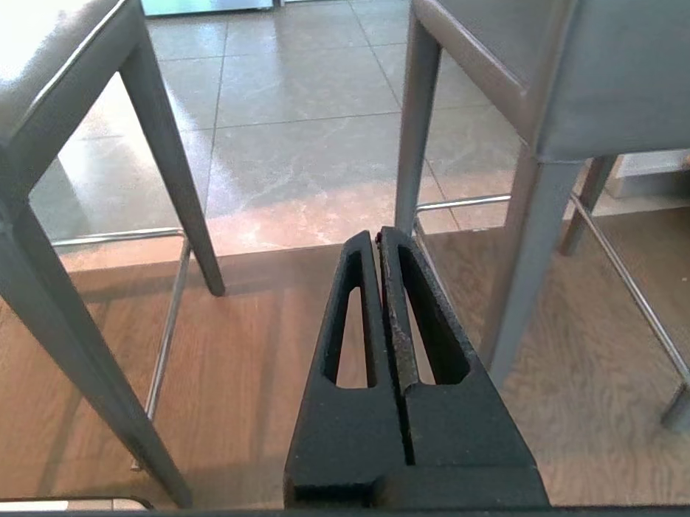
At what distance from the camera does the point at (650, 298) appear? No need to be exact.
That's 0.97 metres.
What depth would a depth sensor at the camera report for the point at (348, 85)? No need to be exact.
I'd say 1.74 metres.
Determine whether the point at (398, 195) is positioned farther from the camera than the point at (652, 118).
Yes
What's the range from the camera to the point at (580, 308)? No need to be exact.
Its depth is about 0.96 metres.
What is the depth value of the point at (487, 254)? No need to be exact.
Looks like 1.08 metres.
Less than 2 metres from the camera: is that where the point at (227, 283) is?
Yes
